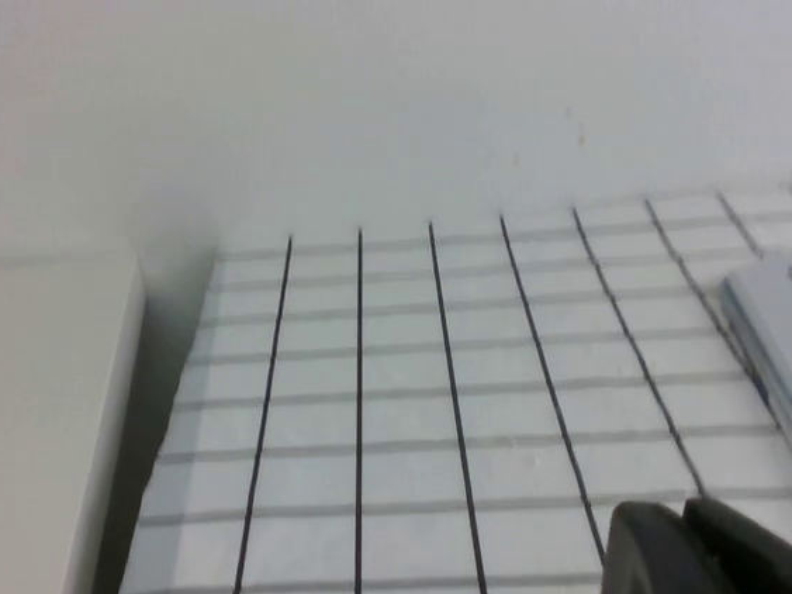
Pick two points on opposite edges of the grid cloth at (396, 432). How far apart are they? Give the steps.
Actual size ≈ 29.0 cm
Edge pixels: (168, 432), (778, 432)
Size in the image = 778 - 168 = 610 px
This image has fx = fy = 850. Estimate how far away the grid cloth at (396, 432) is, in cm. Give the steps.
Depth = focal length · actual size / size in the image = 850 · 29.0 / 610 = 40.4 cm
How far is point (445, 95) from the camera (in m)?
0.534
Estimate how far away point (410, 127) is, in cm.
54.5
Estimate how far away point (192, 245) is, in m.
0.585
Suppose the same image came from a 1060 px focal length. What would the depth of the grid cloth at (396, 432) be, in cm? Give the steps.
Depth = focal length · actual size / size in the image = 1060 · 29.0 / 610 = 50.4 cm
